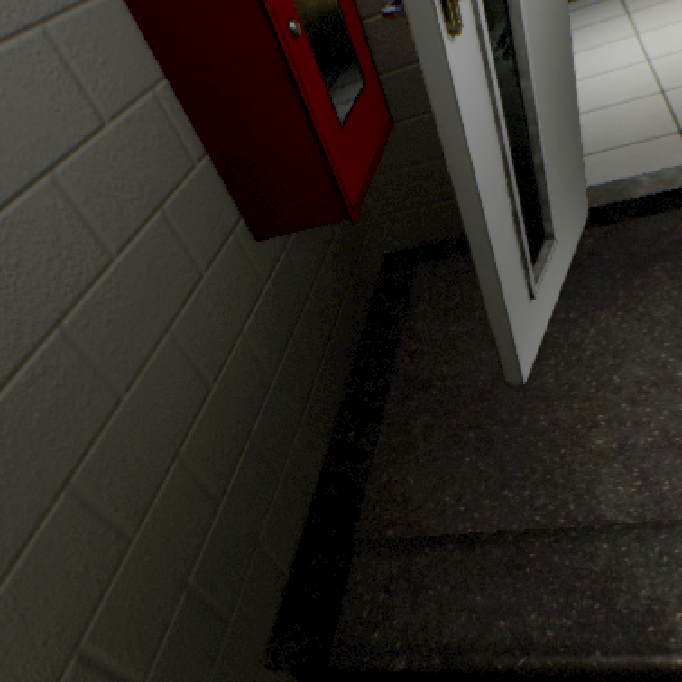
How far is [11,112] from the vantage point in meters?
1.06

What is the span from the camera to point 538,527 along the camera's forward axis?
1.28m

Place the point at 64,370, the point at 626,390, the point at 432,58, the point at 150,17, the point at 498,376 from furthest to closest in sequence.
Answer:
the point at 498,376, the point at 626,390, the point at 150,17, the point at 432,58, the point at 64,370

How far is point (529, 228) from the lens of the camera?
5.71 feet

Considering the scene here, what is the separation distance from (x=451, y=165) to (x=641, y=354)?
79 centimetres

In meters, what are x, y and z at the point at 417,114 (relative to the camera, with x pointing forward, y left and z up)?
(2.28, -0.31, 0.81)

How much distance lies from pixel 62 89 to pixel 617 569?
4.62 ft

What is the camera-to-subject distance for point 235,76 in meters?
1.41

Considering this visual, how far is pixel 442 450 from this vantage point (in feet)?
5.27

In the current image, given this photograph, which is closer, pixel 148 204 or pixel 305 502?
pixel 148 204

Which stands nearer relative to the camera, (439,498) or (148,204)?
(148,204)

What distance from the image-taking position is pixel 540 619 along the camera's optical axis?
111 cm

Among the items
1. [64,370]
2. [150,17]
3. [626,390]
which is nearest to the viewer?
[64,370]

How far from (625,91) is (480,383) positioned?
2199mm

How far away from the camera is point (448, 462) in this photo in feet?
5.12

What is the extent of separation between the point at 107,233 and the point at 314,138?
53cm

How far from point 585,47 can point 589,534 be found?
359 cm

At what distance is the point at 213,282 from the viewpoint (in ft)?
4.75

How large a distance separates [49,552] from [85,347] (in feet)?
1.14

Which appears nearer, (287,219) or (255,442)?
(255,442)

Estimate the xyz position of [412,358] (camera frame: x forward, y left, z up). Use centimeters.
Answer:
(200, -26, -7)

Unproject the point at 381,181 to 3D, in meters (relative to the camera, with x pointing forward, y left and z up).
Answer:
(2.47, -0.19, 0.62)

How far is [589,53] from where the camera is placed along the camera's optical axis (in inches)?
146
